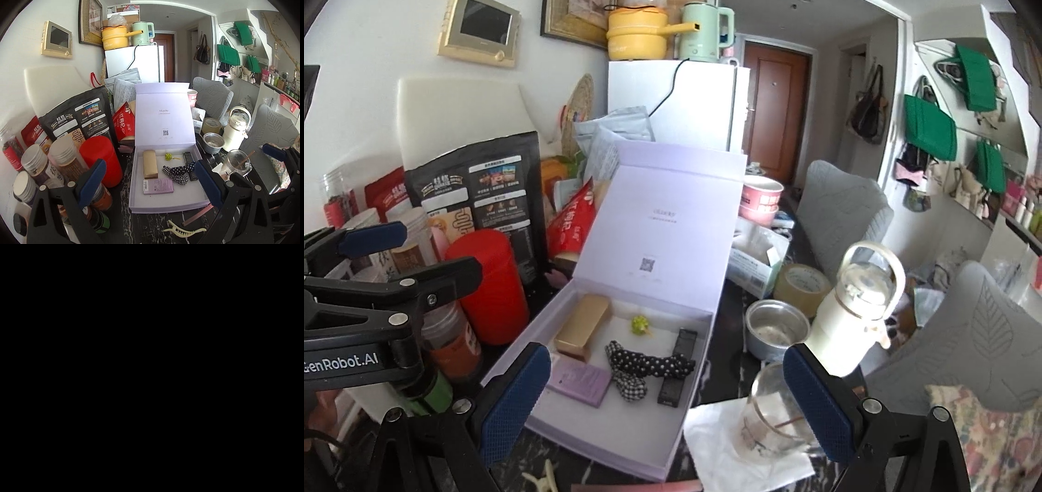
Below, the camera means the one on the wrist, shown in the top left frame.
Tell me if the dark marbled table at pixel (150, 221) is nearer to the camera than 16 cm. Yes or no?
no
what is distance of the purple card box at pixel (158, 186) to the camera
31.1 cm
Is it the case that the open lilac box at pixel (187, 205) lies farther from the camera than the surface at (53, 156)? Yes or no?
yes
The white fridge at pixel (146, 64) and the surface at (170, 187): which one is nearer to the camera?
the surface at (170, 187)
